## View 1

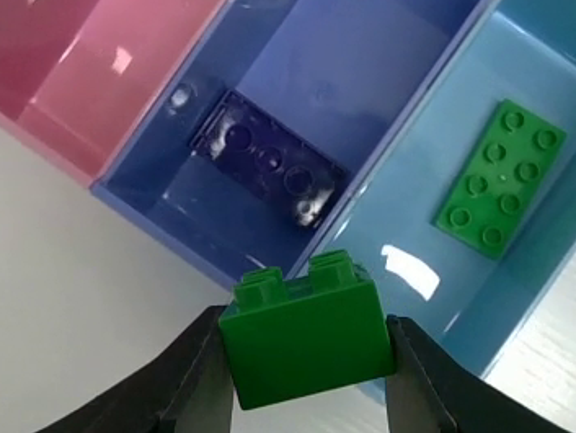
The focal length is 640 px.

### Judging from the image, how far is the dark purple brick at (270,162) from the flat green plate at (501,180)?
About 0.100 m apart.

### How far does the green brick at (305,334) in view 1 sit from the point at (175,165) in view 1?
Roughly 0.172 m.

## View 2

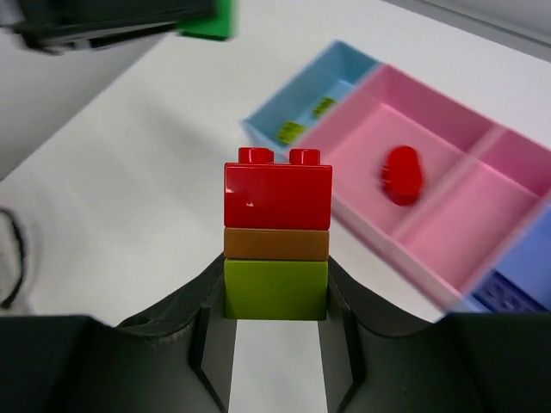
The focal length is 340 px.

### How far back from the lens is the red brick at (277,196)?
The depth is 0.103 m.

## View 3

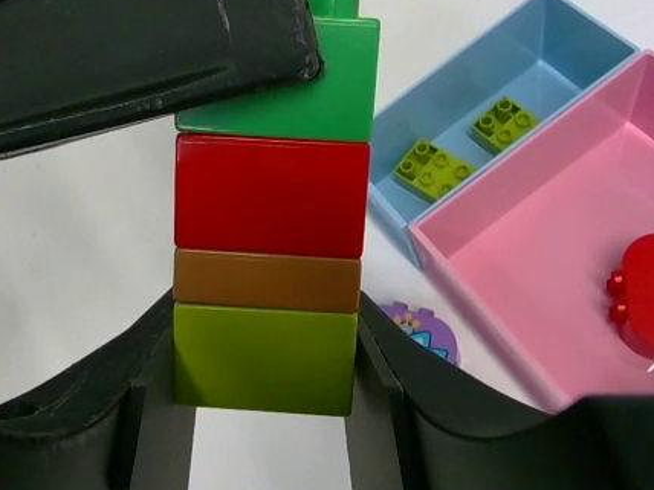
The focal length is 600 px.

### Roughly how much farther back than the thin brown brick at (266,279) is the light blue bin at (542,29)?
It's 0.298 m deeper.

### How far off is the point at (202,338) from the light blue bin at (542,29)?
0.374 m

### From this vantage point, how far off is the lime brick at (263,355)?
It's 0.109 m away.

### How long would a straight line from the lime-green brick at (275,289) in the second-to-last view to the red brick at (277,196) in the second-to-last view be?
It comes to 0.029 m.

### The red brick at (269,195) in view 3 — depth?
Depth: 0.101 m.

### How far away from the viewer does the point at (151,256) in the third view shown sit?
It's roughly 0.464 m from the lens.

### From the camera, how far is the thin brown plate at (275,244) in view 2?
I'd estimate 0.105 m.

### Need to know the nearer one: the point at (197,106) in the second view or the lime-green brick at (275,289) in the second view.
The lime-green brick at (275,289) in the second view, it seems.

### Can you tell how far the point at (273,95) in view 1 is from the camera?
It's roughly 0.290 m from the lens.

